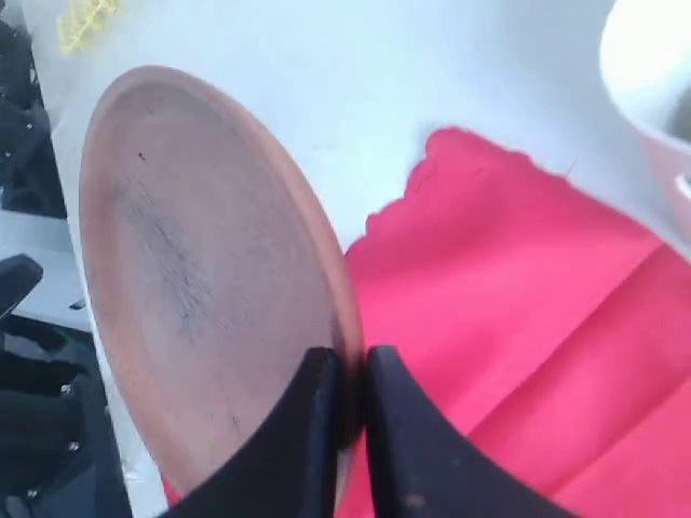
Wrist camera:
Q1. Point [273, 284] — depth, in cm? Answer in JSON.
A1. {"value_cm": 13.2}

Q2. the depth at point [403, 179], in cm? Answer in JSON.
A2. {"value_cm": 44.1}

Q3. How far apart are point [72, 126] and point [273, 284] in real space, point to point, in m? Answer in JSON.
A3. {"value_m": 0.904}

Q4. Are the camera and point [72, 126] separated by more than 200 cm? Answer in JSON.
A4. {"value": false}

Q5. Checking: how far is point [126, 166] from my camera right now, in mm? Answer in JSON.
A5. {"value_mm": 175}

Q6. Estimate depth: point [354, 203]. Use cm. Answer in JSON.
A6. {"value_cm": 46.5}

